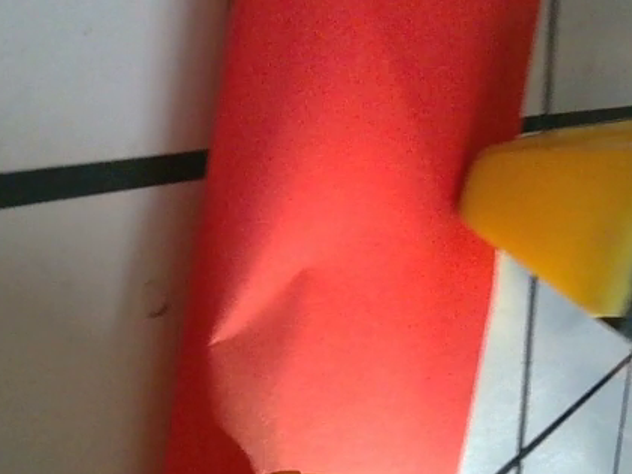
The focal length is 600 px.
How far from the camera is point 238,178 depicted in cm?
8.7

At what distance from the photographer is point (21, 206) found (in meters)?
0.067

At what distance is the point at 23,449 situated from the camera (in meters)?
0.069

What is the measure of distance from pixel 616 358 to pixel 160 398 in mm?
210

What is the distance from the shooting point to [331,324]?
10.6cm

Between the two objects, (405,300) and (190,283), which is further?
(405,300)

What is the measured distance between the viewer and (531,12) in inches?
5.64

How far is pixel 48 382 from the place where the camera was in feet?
0.233

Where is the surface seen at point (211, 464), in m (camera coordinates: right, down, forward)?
(-0.016, 0.035, 0.089)

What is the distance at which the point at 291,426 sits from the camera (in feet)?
0.332

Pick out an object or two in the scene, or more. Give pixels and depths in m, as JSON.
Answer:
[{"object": "paper", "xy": [367, 193], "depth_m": 0.108}]

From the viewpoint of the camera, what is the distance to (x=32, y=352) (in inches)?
2.72

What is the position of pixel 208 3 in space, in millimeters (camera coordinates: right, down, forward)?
(-14, -31, 82)

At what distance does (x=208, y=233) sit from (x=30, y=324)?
0.027m

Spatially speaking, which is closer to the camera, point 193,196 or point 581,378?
point 193,196

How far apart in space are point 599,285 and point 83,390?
0.091 m

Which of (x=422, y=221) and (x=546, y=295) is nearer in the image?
(x=422, y=221)

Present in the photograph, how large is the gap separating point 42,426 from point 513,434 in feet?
0.475
